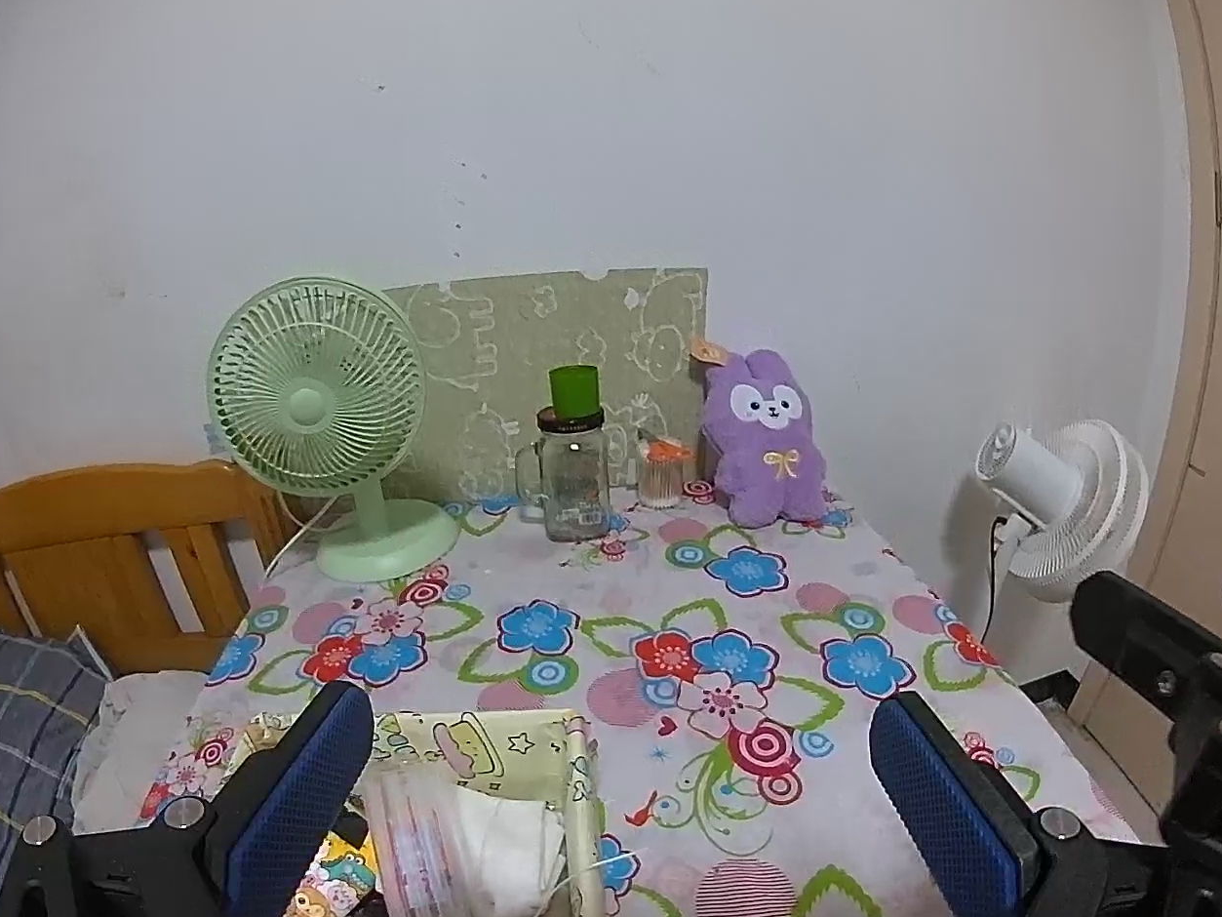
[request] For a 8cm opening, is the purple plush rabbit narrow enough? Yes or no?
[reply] No.
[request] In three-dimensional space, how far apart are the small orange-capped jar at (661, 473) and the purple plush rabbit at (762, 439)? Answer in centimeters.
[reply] 12.6
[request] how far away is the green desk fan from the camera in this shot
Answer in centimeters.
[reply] 48.1
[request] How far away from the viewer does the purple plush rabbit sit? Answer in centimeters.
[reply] 67.3
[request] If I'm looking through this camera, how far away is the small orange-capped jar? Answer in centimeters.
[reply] 71.5
